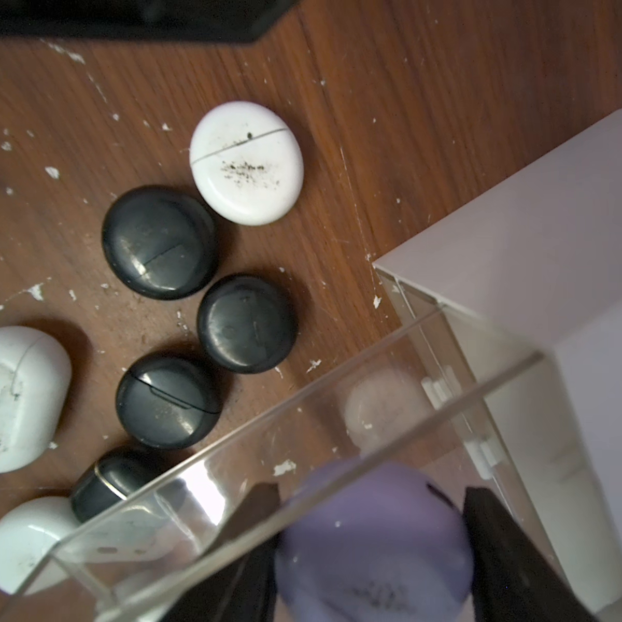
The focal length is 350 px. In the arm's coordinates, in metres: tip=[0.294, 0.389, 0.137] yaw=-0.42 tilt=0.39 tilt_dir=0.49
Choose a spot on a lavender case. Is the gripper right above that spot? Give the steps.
Lavender case: at (377, 545)
Where the gripper would land: (362, 511)
Error right in the picture ≈ -0.002 m
Error up in the picture ≈ 0.006 m, ignoring height (the point only appears below the landing spot because of the viewpoint)
Picture right, in the arm's axes = (cos(yaw), sin(yaw)) = (cos(-0.42), sin(-0.42)) = (0.913, -0.408)
Picture up, in the arm's axes = (-sin(yaw), cos(yaw)) = (0.408, 0.913)
Move = error right × picture right + error up × picture up = -0.002 × (0.913, -0.408) + 0.006 × (0.408, 0.913) = (0.001, 0.006) m
Goal = tip + move = (0.294, 0.389) + (0.001, 0.006) = (0.295, 0.395) m
Length of the move = √(0.001² + 0.006²) = 0.006 m
Lined up (within 0.02 m)? 0.006 < 0.02, so yes
